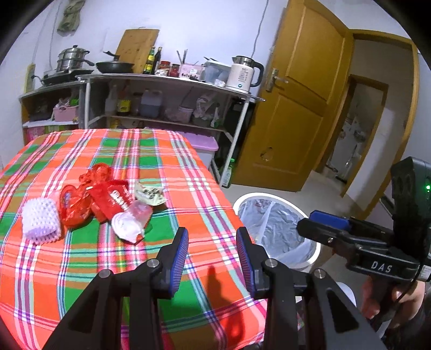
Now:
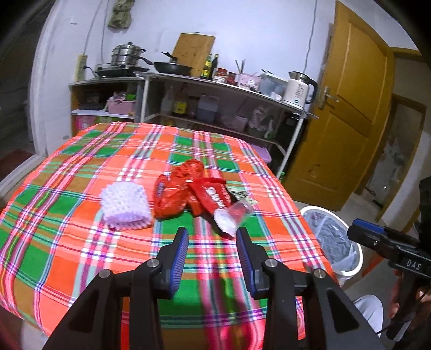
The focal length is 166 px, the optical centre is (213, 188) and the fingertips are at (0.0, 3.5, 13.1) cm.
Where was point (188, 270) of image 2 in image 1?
[90, 280]
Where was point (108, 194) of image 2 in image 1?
[24, 212]
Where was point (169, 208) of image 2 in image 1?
[71, 218]
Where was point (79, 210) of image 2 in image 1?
[13, 229]
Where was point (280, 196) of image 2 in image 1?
[205, 188]
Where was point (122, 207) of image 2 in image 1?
[36, 223]
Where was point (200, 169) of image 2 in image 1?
[105, 172]
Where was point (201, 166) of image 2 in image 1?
[107, 169]
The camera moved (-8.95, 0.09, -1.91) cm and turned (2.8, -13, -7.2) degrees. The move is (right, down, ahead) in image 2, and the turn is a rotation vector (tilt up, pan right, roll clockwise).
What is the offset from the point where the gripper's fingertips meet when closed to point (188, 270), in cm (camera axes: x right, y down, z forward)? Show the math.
In image 1: (90, 280)
Lens distortion: too large to triangulate
Depth ≈ 16.6 cm
Right of the camera ≈ -2.8 cm
Down from the camera ≈ 9.1 cm
From the fingertips = (right, down, depth) - fingertips = (-2.8, 9.1, 16.6) - (0.0, 3.5, 13.1) = (-2.8, 5.6, 3.5) cm
Would closing now pinch that exact spot? no
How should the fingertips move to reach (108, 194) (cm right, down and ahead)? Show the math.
In image 1: (24, 212)
Lens distortion: too large to triangulate
Depth ≈ 16.9 cm
Right of the camera ≈ -12.6 cm
Down from the camera ≈ 0.7 cm
From the fingertips = (right, down, depth) - fingertips = (-12.6, 0.7, 16.9) - (0.0, 3.5, 13.1) = (-12.6, -2.8, 3.8) cm
Would closing now pinch that exact spot? no
